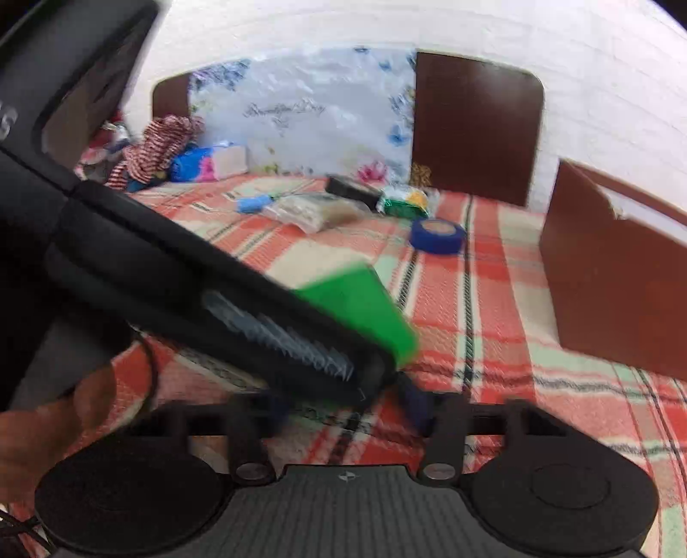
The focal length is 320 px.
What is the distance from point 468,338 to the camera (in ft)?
0.632

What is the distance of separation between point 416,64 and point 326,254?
0.374 metres

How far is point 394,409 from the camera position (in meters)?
0.145

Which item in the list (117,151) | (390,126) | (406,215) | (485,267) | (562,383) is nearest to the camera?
(562,383)

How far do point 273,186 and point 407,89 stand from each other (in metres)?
0.267

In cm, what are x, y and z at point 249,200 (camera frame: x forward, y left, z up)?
(36.1, 12.2, 12.2)

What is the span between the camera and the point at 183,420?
0.236 feet

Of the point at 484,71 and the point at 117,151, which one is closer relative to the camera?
the point at 484,71

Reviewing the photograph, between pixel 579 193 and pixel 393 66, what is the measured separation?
1.239 ft

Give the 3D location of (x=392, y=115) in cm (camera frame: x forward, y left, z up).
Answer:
(44.9, -7.0, 29.9)

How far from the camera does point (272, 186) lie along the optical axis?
463 mm

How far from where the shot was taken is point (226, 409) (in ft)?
0.263

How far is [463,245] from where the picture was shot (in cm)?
29.8

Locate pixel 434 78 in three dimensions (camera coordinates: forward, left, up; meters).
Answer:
(0.396, -0.134, 0.347)

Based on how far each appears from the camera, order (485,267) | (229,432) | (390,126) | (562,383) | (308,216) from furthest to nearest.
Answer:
(390,126) > (308,216) > (485,267) > (562,383) > (229,432)

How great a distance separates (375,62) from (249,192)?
297 millimetres

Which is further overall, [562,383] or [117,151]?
[117,151]

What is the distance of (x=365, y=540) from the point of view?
3.9cm

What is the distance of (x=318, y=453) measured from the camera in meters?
0.125

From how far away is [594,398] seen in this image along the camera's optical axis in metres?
0.143

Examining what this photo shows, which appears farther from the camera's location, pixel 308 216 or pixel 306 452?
pixel 308 216

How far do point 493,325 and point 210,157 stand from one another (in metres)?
0.523

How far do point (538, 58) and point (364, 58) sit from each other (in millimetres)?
290
